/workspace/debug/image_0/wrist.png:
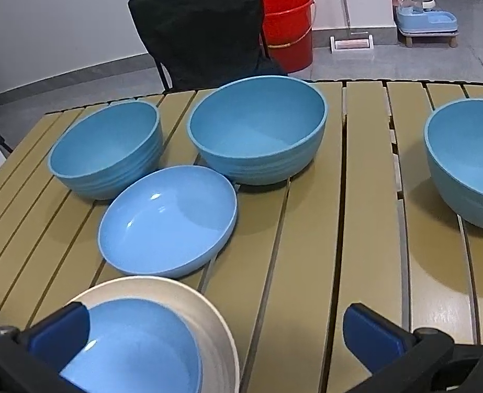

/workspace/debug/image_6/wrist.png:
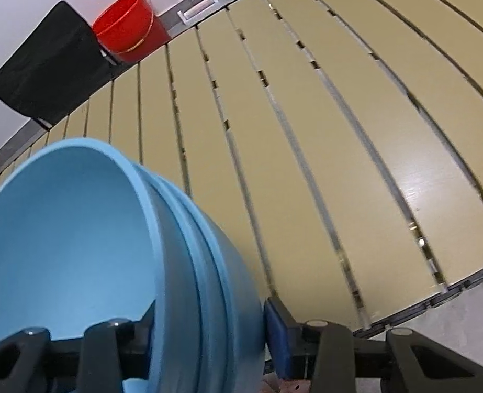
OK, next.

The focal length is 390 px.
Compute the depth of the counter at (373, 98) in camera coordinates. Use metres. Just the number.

0.301

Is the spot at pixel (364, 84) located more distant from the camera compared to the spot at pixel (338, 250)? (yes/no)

Yes.

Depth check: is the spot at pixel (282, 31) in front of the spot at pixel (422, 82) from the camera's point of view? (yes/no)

No.

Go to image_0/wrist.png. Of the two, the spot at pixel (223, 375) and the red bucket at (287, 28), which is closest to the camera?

spot at pixel (223, 375)

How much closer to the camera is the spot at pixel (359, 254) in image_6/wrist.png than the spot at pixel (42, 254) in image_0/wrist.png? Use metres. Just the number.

0.177

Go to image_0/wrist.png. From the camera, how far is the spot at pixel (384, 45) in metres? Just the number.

1.662

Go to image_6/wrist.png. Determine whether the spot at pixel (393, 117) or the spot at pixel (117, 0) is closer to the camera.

spot at pixel (393, 117)

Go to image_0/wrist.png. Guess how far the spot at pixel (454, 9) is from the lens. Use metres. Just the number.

1.895

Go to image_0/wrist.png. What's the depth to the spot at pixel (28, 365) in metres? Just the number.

0.067

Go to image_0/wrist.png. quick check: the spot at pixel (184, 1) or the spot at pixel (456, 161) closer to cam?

spot at pixel (456, 161)

